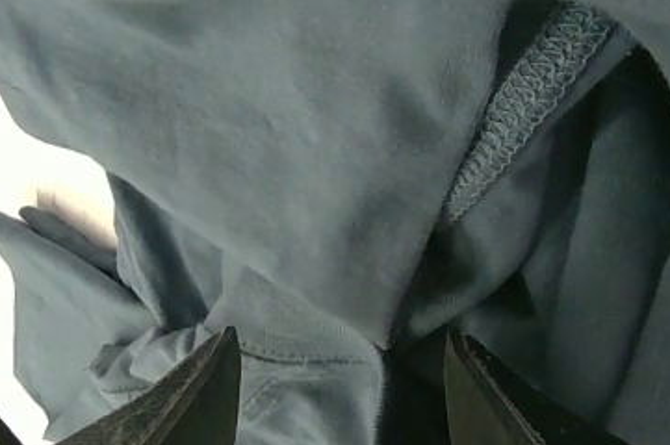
(1) How far is the cloth located at (x=284, y=38) in front of your fingers, counting only the direction they point?
Solution: ~3.3 cm
(2) For this frame, decide whether the end effector is aligned with the cloth located at (x=284, y=38) to within 2 cm.
Solution: No
